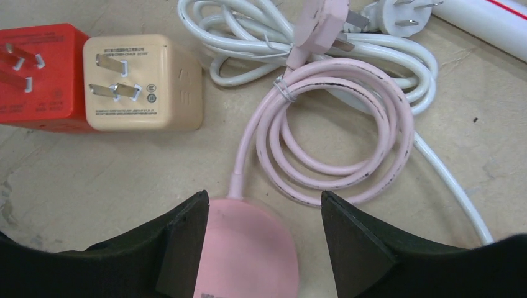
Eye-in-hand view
To swap the places of the round pink socket hub and the red cube adapter seen at column 35, row 74, which way in the image must the round pink socket hub move, left or right?
Answer: left
In the camera's view, should the gripper head right or left to get from the round pink socket hub to the beige cube adapter seen at column 142, row 81?
Answer: left
Scanning this photo from bottom to top, which of the white plug seen at column 398, row 13 or the red cube adapter seen at column 35, row 74 do you reach last?
Answer: the white plug
When the white plug seen at column 398, row 13 is dragged toward the photo's centre, which side of it trails, left or right?
Answer: right
Seen from in front of a backlit sign showing this photo, does the red cube adapter seen at column 35, row 74 appear to the left or right of the pink plug seen at column 320, row 22?
Answer: left
From the camera's perspective, if the gripper moves sideways to knock the white plug seen at column 398, row 13 aside, is the gripper side closest to the white plug seen at column 398, row 13 its right or left?
Answer: right
